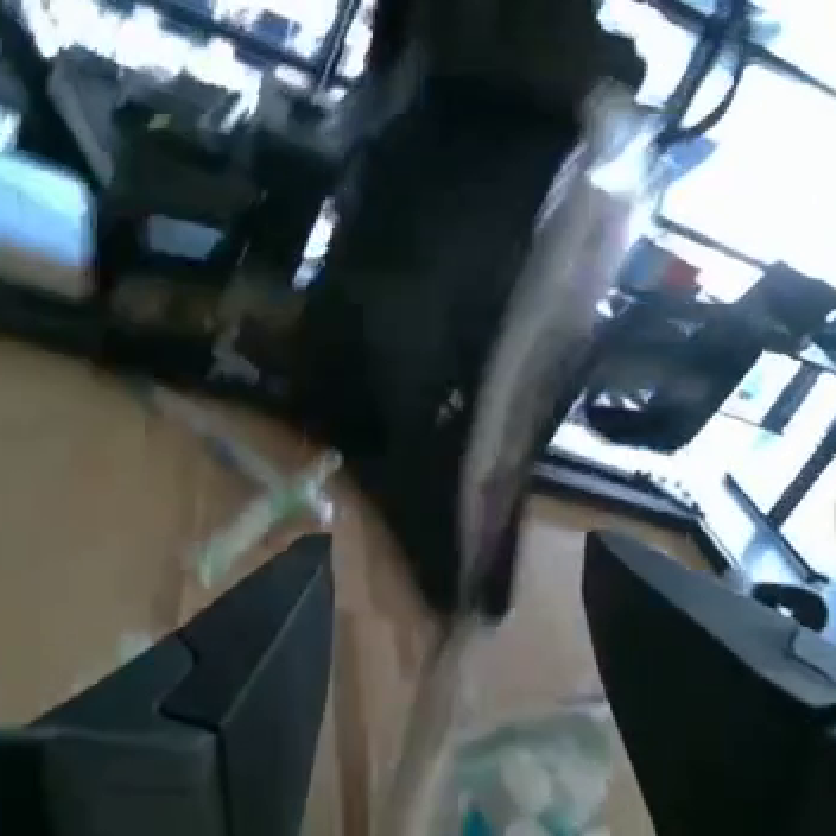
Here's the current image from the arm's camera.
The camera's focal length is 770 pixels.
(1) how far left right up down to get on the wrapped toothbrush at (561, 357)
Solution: right: 1.1 in, up: 0.3 in
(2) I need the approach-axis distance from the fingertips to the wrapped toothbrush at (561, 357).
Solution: roughly 3.2 in
